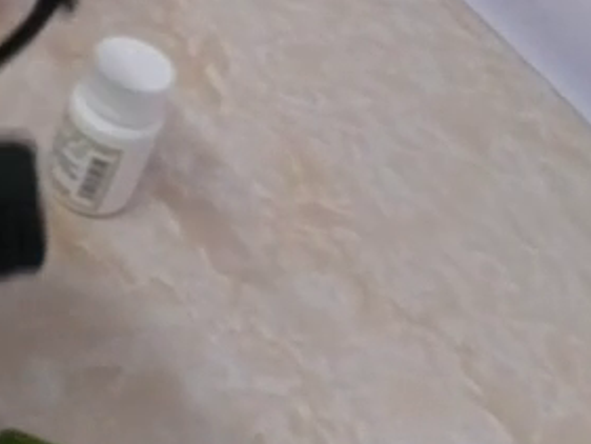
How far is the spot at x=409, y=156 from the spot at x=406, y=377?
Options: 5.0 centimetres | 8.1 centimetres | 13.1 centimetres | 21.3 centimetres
13.1 centimetres
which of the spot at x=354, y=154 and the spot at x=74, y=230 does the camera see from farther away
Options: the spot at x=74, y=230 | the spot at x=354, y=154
the spot at x=354, y=154
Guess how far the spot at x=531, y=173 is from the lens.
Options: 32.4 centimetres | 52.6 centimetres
52.6 centimetres
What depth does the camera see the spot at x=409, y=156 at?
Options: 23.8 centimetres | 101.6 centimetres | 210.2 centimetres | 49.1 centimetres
49.1 centimetres
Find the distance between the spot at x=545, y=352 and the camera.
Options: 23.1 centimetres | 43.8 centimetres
43.8 centimetres
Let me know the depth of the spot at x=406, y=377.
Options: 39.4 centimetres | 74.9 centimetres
39.4 centimetres
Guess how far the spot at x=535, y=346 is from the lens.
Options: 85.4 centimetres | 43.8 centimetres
43.8 centimetres
